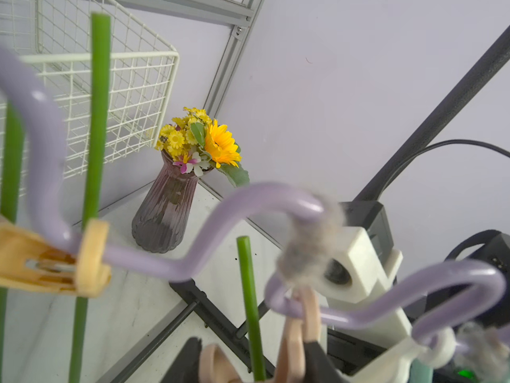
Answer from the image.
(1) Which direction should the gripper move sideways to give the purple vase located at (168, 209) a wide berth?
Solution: right
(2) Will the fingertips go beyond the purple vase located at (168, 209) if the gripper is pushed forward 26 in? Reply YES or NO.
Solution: YES
